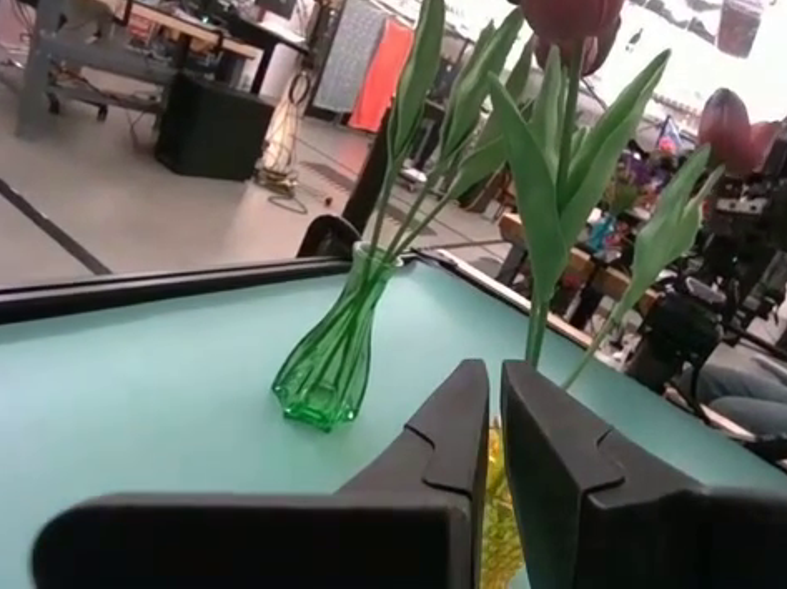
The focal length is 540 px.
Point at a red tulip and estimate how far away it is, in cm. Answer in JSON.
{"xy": [569, 15], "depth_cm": 19.3}
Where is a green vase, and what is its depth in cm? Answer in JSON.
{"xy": [321, 378], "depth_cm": 37.4}
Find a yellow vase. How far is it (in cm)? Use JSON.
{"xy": [503, 556], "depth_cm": 27.1}
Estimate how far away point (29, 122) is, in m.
2.85
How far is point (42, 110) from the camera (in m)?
2.91
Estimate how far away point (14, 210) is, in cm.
215.8
